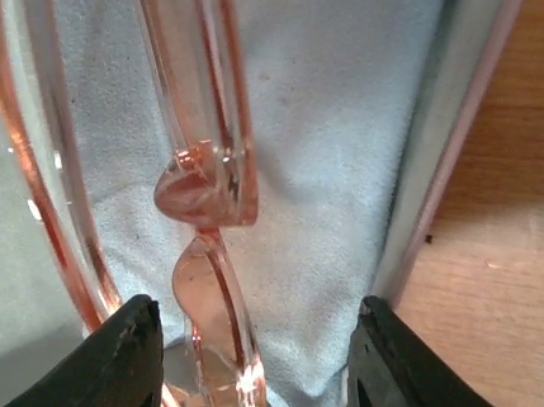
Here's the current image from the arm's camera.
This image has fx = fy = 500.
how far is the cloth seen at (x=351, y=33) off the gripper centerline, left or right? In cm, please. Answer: Around 1.5 cm to the right.
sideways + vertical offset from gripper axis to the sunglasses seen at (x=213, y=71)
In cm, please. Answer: It's 0.8 cm to the left and 4.4 cm up.
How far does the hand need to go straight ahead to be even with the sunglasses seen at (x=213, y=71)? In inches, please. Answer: Something like 0.5 in.
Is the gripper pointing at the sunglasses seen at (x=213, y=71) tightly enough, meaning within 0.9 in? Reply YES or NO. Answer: NO
